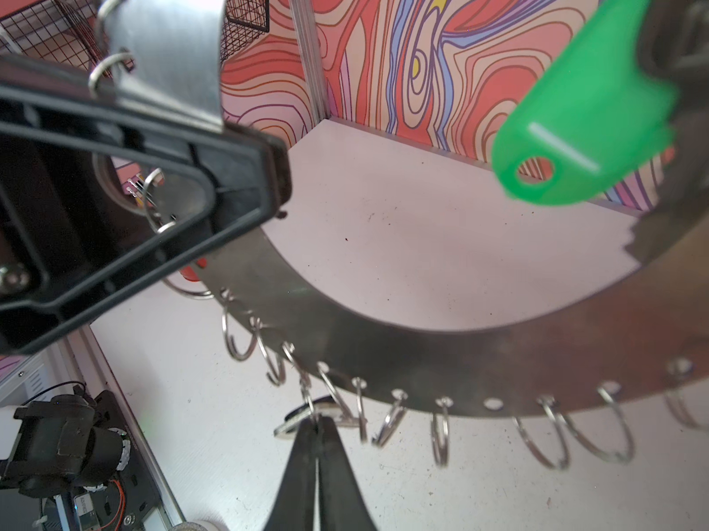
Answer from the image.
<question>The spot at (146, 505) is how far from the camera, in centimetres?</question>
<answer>The spot at (146, 505) sits about 34.6 centimetres away.</answer>
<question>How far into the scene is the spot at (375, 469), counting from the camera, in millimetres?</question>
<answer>358 millimetres from the camera.</answer>
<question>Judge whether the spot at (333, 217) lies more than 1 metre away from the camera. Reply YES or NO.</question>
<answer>NO</answer>
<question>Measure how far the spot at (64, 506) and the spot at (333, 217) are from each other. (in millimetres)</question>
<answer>Roughly 575 millimetres.</answer>
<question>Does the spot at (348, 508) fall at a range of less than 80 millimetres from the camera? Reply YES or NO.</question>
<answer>YES</answer>
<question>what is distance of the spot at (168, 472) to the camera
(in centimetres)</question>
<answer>36.7 centimetres.</answer>
